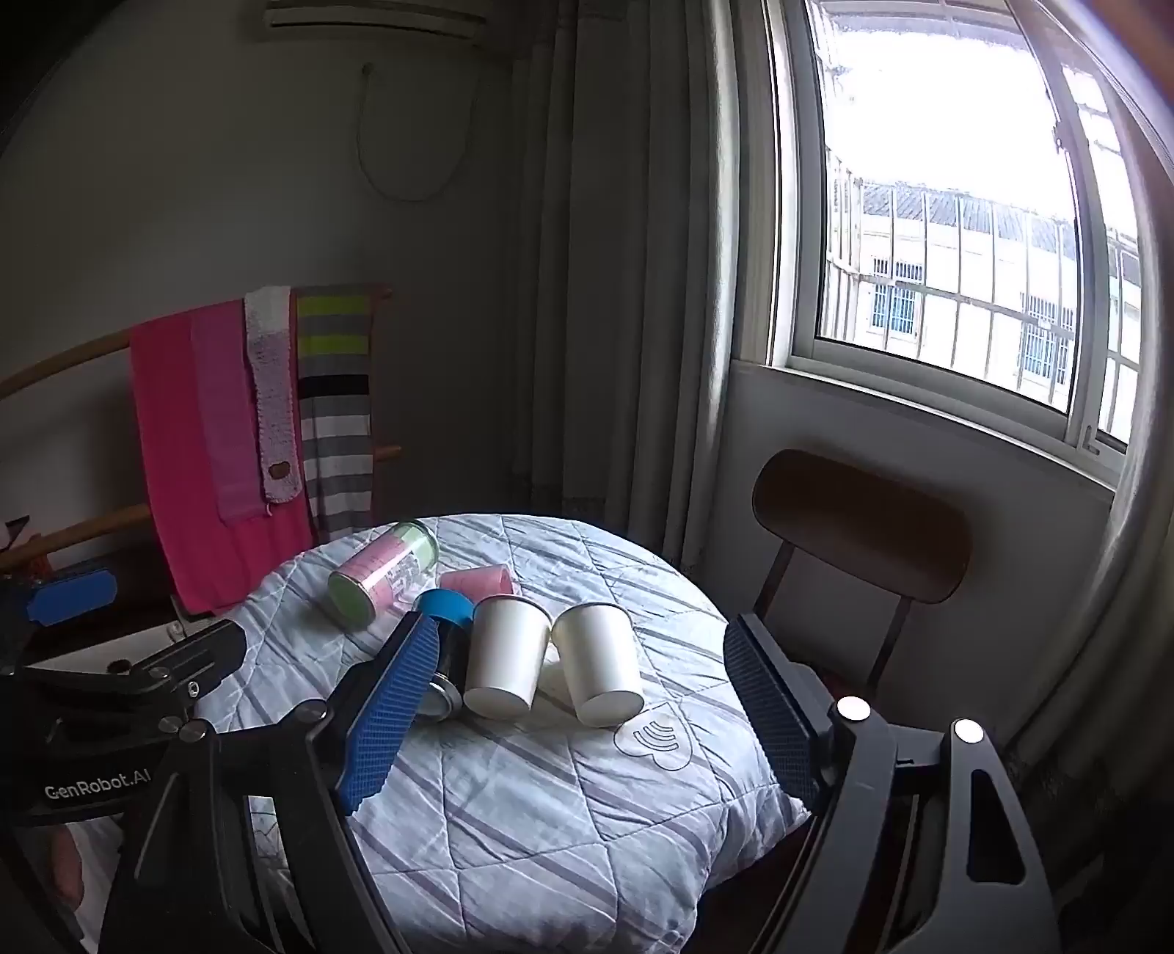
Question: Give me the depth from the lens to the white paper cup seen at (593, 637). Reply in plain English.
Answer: From where the picture was taken, the white paper cup seen at (593, 637) is about 13.6 inches away.

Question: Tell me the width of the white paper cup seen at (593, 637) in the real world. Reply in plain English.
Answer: The true width of the white paper cup seen at (593, 637) is 2.3 inches.

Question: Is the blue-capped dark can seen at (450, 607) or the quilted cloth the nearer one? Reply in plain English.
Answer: Checking the blue-capped dark can seen at (450, 607) against the quilted cloth, the one with less depth is the quilted cloth.

